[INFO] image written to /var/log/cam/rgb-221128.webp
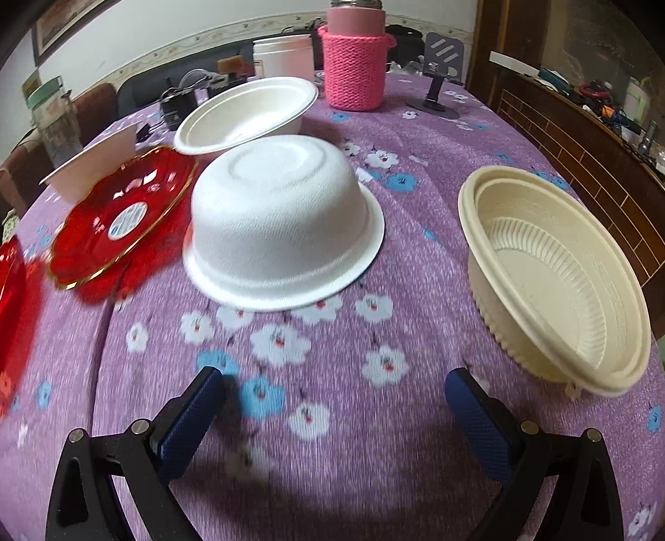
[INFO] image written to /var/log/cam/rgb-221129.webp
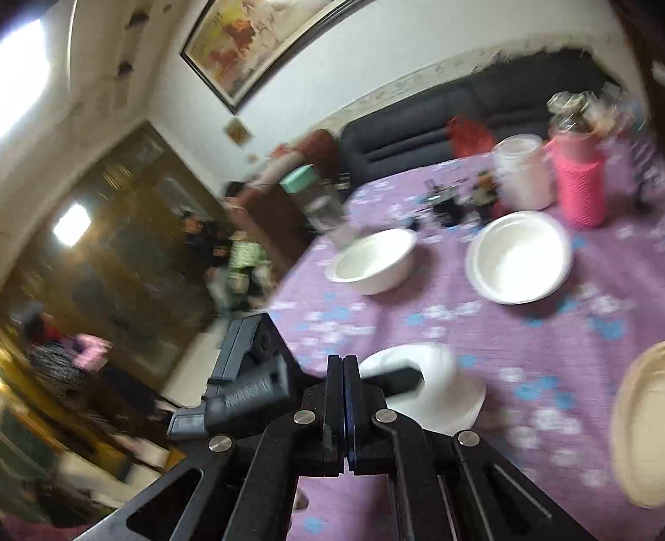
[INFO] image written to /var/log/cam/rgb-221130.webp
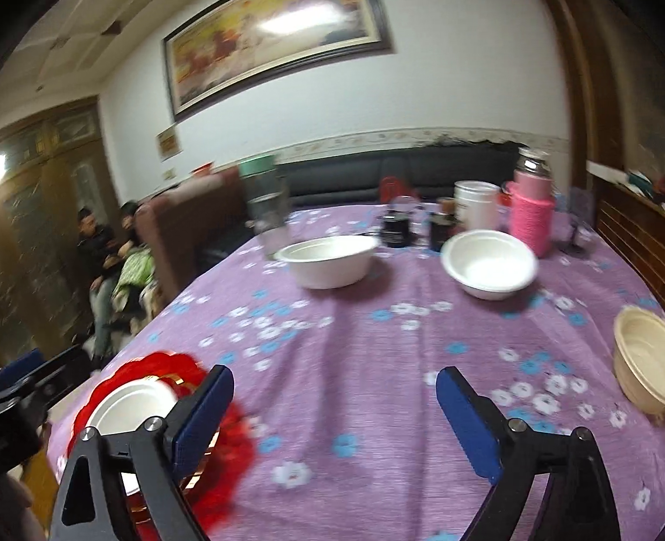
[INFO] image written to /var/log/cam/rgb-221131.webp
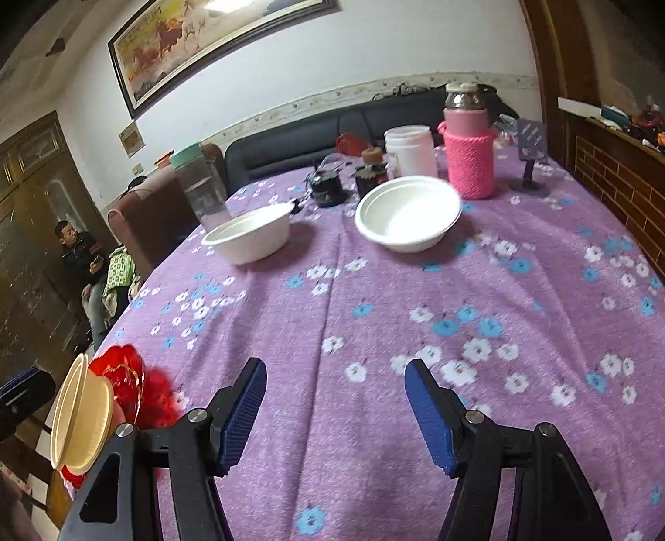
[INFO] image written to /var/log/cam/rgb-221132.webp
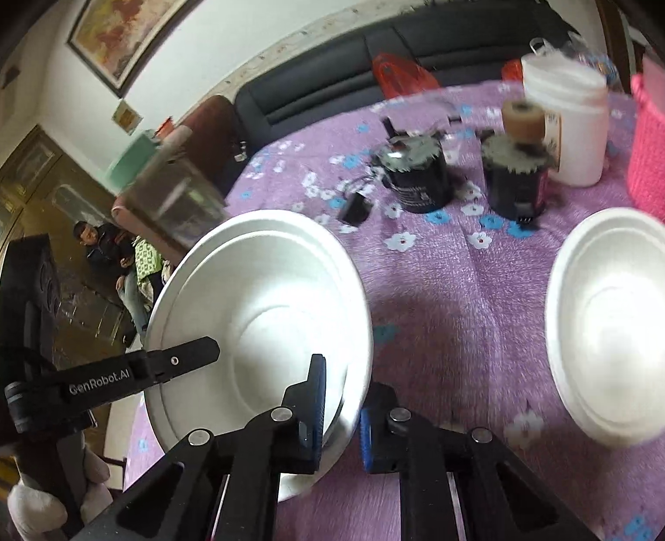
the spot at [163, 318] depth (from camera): 14.6 centimeters
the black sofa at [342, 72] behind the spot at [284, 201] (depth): 61.0 centimeters
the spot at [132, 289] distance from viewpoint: 167.2 centimeters
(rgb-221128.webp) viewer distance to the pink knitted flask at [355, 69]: 24.7 centimeters
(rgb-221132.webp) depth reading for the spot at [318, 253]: 12.1 centimeters
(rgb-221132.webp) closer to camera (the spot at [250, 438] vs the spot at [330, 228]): The spot at [250, 438]
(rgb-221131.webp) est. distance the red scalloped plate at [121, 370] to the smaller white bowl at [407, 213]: 42.4 centimeters
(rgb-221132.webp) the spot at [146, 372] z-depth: 10.8 centimeters
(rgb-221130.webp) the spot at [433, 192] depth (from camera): 137.2 centimeters
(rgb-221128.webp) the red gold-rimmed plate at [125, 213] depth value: 18.9 centimeters
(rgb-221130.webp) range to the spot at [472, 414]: 7.0 centimeters
